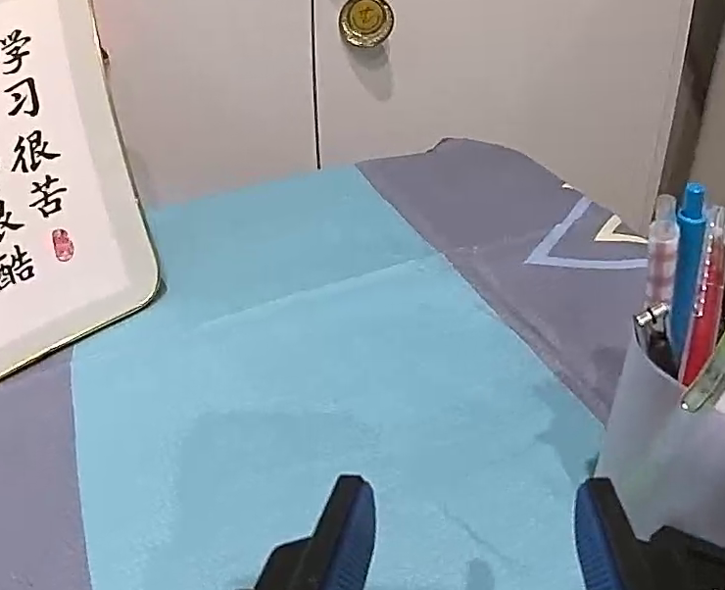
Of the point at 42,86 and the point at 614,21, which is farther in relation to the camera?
the point at 614,21

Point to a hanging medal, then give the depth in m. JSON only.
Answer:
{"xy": [368, 17], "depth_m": 0.621}

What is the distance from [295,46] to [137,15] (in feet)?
0.602

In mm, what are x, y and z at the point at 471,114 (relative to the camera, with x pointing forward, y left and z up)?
(738, -133, 233)

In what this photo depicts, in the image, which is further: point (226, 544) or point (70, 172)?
point (70, 172)

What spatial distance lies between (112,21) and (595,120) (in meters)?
0.641

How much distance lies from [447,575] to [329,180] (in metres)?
0.374

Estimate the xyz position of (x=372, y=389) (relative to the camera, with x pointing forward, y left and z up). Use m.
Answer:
(0.306, -0.005, -0.048)

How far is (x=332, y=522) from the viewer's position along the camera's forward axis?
0.100 m

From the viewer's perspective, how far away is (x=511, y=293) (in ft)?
1.213

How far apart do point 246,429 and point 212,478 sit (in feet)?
0.108

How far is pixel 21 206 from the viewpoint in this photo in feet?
1.075

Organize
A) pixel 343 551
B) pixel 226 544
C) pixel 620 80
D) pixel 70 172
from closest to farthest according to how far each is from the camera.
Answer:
1. pixel 343 551
2. pixel 226 544
3. pixel 70 172
4. pixel 620 80

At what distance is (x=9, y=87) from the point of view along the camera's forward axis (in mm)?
316

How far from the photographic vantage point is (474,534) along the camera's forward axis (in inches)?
9.08

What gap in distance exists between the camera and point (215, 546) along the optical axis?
0.234 metres

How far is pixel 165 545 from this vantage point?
235 mm

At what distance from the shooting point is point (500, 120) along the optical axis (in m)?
0.751
